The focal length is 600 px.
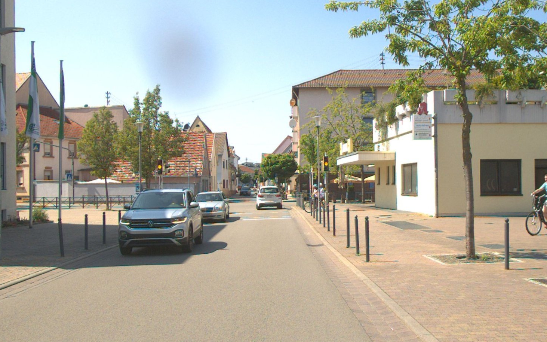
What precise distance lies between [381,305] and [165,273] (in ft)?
15.6

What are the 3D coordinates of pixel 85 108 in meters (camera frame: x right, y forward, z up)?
(-24.07, 78.04, 7.60)

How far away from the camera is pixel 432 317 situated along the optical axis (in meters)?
7.14

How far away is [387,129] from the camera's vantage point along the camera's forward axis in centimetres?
3452

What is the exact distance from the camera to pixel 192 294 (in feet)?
28.9

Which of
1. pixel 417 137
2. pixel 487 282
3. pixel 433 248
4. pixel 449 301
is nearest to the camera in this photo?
pixel 449 301

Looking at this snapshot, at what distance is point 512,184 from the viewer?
26.6 meters

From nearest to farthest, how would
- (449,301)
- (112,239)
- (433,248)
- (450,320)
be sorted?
(450,320)
(449,301)
(433,248)
(112,239)

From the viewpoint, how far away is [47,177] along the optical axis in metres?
72.4

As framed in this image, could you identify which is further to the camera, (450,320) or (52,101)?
(52,101)

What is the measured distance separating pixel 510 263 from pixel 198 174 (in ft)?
183

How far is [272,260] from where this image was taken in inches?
527

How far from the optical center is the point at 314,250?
16224mm

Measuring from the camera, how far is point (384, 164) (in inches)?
1411

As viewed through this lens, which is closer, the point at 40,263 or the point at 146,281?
the point at 146,281

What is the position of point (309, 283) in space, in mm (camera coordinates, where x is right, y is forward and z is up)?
(600, 9946, -1774)

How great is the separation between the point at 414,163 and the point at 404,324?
2341cm

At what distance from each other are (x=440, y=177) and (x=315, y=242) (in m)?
9.88

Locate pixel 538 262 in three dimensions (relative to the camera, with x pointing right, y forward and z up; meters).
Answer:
(5.20, 11.68, -1.71)

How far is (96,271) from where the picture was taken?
12164 mm

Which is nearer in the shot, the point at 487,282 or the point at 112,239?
the point at 487,282

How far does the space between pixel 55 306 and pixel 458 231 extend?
14373mm

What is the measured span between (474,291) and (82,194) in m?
60.1
